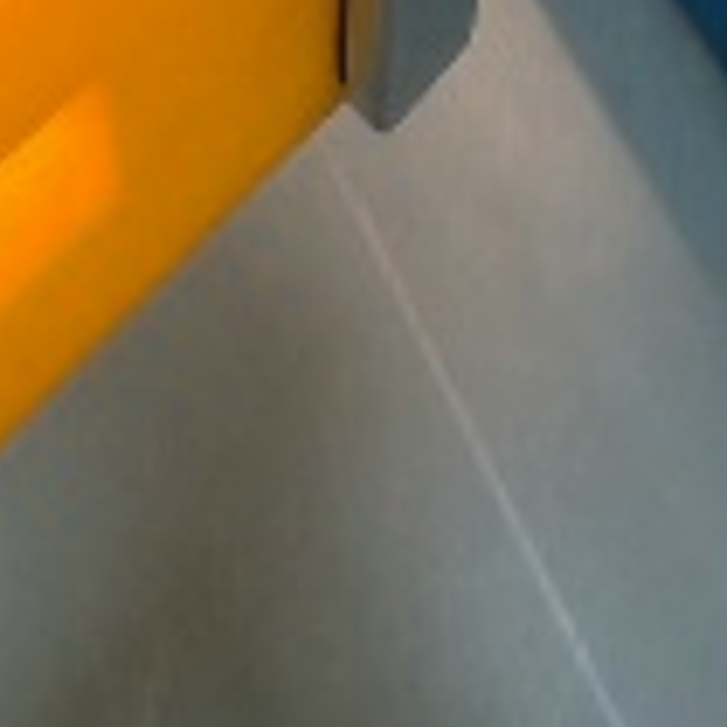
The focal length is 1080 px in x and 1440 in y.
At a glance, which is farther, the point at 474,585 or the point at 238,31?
the point at 474,585

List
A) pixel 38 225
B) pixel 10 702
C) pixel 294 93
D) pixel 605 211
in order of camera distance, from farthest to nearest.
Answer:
pixel 605 211 → pixel 10 702 → pixel 294 93 → pixel 38 225

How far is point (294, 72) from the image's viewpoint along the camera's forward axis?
0.459 feet

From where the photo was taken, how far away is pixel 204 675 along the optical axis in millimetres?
197

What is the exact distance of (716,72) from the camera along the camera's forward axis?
10.28 inches

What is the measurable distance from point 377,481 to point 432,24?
87 mm

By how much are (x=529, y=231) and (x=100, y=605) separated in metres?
0.108

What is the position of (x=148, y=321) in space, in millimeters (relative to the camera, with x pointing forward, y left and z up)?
(222, 44, 7)

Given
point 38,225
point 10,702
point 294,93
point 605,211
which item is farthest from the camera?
point 605,211

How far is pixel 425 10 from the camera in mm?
141

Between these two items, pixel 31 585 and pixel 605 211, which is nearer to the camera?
pixel 31 585

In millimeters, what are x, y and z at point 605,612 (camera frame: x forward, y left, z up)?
(210, -45, -34)

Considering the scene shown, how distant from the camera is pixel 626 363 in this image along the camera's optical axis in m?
0.229

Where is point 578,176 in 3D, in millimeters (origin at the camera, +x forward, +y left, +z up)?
(245, -48, 32)

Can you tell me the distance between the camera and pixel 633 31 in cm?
26.3

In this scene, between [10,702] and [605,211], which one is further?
[605,211]

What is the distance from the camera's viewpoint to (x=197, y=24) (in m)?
0.118

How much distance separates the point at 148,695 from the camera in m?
0.195

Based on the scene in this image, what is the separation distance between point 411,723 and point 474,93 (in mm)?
110

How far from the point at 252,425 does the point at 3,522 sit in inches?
1.95

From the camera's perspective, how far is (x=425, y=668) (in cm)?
20.2

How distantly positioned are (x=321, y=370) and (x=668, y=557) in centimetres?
7.2

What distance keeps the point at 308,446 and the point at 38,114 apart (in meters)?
0.116
